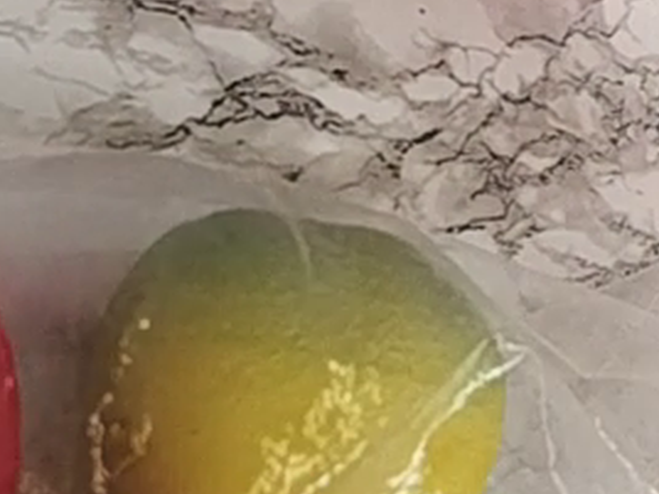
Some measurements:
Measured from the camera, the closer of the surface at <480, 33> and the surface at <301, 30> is the surface at <301, 30>.
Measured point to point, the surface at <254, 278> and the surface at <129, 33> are 89 mm apart.
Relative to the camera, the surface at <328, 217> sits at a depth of 207 mm.
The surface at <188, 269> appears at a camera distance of 121 mm.
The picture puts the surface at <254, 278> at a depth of 120 mm.
